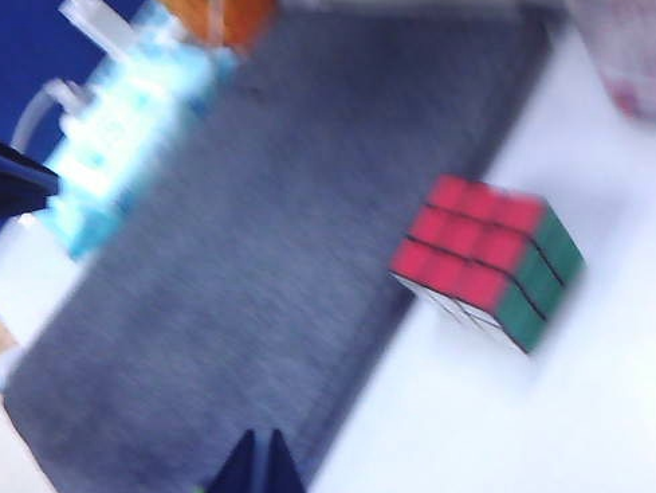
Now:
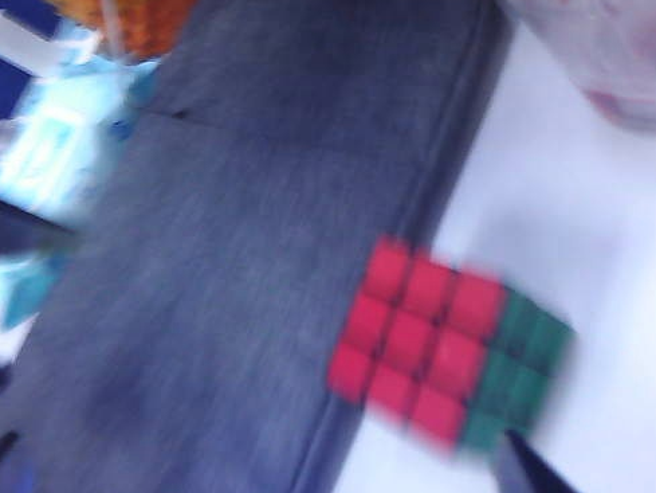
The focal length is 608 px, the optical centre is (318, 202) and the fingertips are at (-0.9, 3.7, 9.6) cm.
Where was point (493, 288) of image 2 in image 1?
[535, 206]
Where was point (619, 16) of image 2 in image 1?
[648, 34]
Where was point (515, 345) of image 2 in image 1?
[546, 251]
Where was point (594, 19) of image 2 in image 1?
[631, 33]
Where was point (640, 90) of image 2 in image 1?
out of view
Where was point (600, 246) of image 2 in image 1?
[611, 205]
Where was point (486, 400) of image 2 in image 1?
[521, 282]
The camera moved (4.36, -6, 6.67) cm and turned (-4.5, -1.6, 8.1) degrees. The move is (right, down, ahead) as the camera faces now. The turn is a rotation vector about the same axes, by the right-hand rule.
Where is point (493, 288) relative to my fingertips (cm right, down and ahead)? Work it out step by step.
Same point in image 1: (535, 206)
Lens distortion: small
With the camera's turn undone = (535, 206) rotated by (4.5, 1.6, -8.1) degrees = (550, 126)
Disparity in y = 126 - 288 = -162 px
Pixels from centre = 126 - 202 = -76 px
Depth = (focal length · move down - pixels from centre · move ahead) / disparity = (608 · (-6) - (-76) · 6.67) / (-162) = (-3648 - (-506.92)) / (-162) = -3141.08 / (-162) = 19.4 cm
Right of the camera = (x - centre x) · depth / focal length = (493 - 318) · 19.4 / 608 = 5.6 cm
Down from the camera = (y - centre y) · depth / focal length = (288 - 202) · 19.4 / 608 = 2.7 cm
From the fingertips = (right, down, depth) - fingertips = (5.6, 2.7, 19.4) - (-0.9, 3.7, 9.6) = (6.5, -1.0, 9.8) cm
If I closed now, would that point be between the fingertips? no
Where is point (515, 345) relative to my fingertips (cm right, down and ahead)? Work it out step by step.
Same point in image 1: (546, 251)
Lens distortion: small
With the camera's turn undone = (546, 251) rotated by (4.5, 1.6, -8.1) degrees = (567, 169)
Disparity in y = 169 - 345 = -176 px
Pixels from centre = 169 - 202 = -33 px
Depth = (focal length · move down - pixels from centre · move ahead) / disparity = (608 · (-6) - (-33) · 6.67) / (-176) = (-3648 - (-220.11)) / (-176) = -3427.89 / (-176) = 19.5 cm
Right of the camera = (x - centre x) · depth / focal length = (515 - 318) · 19.5 / 608 = 6.3 cm
Down from the camera = (y - centre y) · depth / focal length = (345 - 202) · 19.5 / 608 = 4.6 cm
From the fingertips = (right, down, depth) - fingertips = (6.3, 4.6, 19.5) - (-0.9, 3.7, 9.6) = (7.2, 0.9, 9.9) cm
If I closed now, would that point be between the fingertips? no
